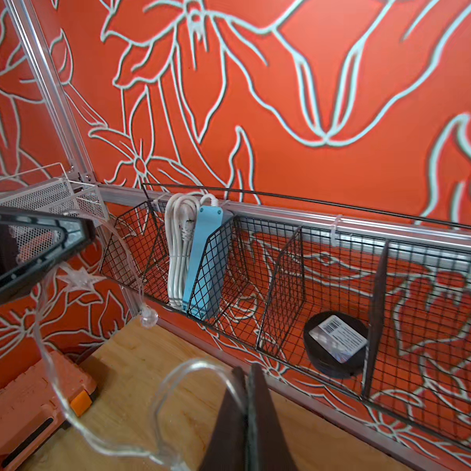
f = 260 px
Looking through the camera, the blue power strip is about 15.4 inches away.
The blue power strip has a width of 2.3 inches.
